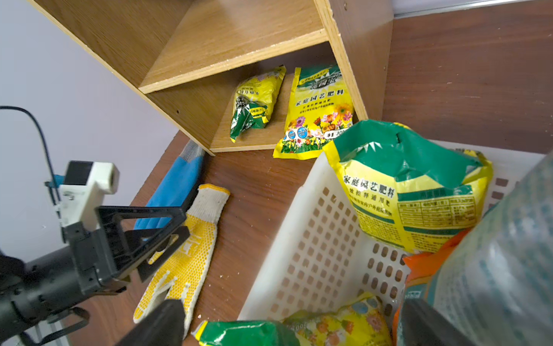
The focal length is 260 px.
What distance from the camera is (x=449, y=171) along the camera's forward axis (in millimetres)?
147

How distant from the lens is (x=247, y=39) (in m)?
0.290

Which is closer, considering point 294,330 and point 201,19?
point 294,330

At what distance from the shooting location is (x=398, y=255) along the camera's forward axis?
266 mm

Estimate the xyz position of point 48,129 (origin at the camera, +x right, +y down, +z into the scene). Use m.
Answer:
(-0.461, -0.082, 0.516)

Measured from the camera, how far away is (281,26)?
10.40 inches

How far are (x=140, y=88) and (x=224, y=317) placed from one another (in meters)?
0.330

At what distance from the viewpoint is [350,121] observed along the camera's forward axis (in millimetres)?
353

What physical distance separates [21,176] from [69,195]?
1.200ft

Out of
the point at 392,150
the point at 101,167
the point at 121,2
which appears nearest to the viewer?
the point at 392,150

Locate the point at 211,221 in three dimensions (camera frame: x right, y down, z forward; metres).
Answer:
(-0.104, 0.072, 0.412)

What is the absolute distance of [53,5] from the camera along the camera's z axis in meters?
0.299

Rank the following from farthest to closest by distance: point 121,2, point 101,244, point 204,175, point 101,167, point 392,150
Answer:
point 204,175 → point 121,2 → point 101,167 → point 101,244 → point 392,150

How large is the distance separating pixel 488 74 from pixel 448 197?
0.255 meters

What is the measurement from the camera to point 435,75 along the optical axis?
0.359 metres

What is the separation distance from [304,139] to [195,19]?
0.851ft

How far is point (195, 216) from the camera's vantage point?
17.27 inches

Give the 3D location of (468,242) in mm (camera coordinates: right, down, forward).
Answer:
(78, 26, 104)

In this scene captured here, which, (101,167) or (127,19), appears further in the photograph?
(127,19)

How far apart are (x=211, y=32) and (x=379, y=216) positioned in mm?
314

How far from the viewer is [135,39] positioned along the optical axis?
1.259ft

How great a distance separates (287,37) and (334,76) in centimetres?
19.2

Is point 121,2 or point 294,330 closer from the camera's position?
point 294,330
